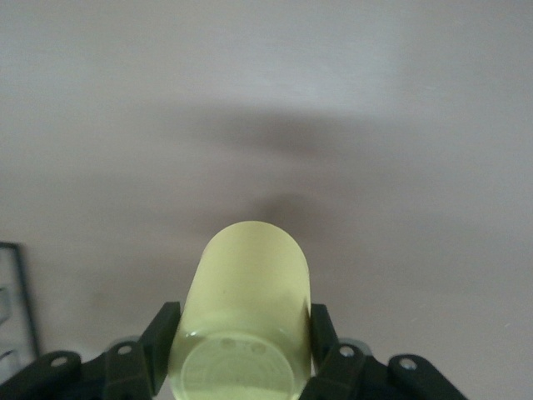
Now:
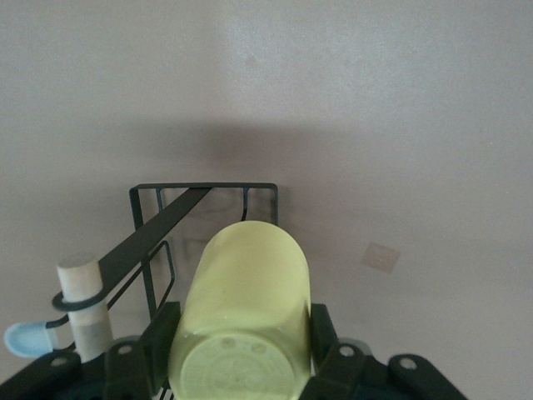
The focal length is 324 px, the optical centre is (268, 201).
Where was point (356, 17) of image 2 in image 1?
[54, 133]
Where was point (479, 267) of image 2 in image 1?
hidden
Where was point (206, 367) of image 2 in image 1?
moved
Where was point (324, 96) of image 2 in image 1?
[42, 185]
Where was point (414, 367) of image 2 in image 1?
on the gripper
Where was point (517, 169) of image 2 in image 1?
[186, 247]
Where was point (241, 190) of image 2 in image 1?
out of view
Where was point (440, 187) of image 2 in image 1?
[136, 255]
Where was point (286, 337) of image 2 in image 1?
moved
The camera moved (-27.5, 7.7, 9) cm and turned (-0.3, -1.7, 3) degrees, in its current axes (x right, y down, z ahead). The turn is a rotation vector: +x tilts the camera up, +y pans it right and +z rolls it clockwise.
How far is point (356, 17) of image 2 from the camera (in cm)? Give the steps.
Same point in image 1: (54, 133)
Lens distortion: small
Without the rotation = (54, 133) rotated by (0.3, 1.7, -3) degrees = (64, 143)
Parallax in x = 64 - 356 = -292 px
Pixels from centre = 64 - 268 = -204 px
Depth = (focal length * move right - pixels from centre * move ahead) / parallax = (324 * (-27.5) - (-204) * 9) / (-292) = (-8910 - (-1836)) / (-292) = -7074 / (-292) = 24.2 cm
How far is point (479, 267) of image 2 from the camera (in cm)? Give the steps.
Same point in image 1: hidden, so can't triangulate
Depth by eye ~ 28.5 cm
